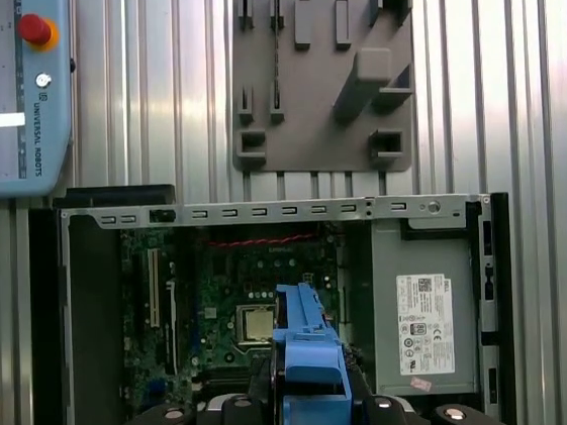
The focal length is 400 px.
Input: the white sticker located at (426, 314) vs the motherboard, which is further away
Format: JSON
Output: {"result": "motherboard"}
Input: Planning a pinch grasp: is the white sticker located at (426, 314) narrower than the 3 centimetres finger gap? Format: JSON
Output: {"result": false}
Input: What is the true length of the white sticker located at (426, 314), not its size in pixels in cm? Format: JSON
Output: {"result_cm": 7.7}
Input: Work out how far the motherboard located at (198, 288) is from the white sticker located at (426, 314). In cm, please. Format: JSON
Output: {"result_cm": 24.8}
